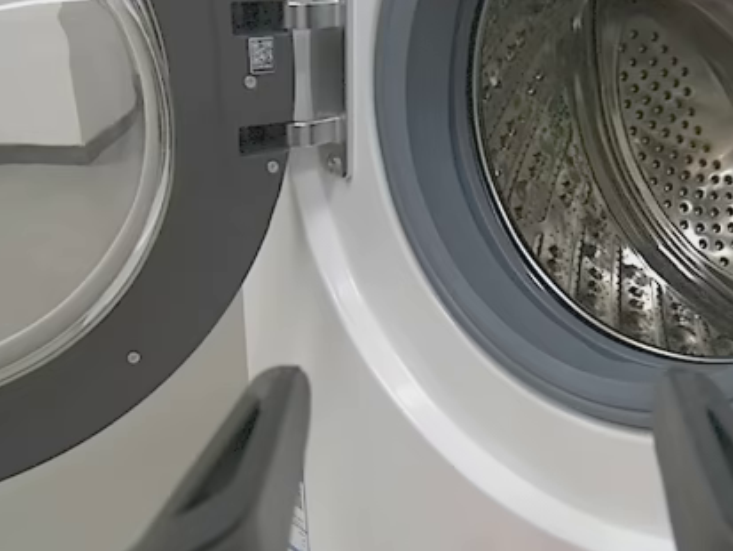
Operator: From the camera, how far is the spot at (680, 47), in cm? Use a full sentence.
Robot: From the viewpoint of this photo, the spot at (680, 47) is 79 cm away.
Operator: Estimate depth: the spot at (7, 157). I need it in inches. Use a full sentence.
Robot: The range from the camera to the spot at (7, 157) is 19 in.
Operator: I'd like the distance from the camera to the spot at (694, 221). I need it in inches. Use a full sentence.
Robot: The distance between the lens and the spot at (694, 221) is 33 in.
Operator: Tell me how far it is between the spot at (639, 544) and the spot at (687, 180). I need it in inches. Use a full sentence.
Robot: The distance of the spot at (639, 544) from the spot at (687, 180) is about 17 in.
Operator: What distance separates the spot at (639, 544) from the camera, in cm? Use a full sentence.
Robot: The estimated depth of the spot at (639, 544) from the camera is 49 cm.
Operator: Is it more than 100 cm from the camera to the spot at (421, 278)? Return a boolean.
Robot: False
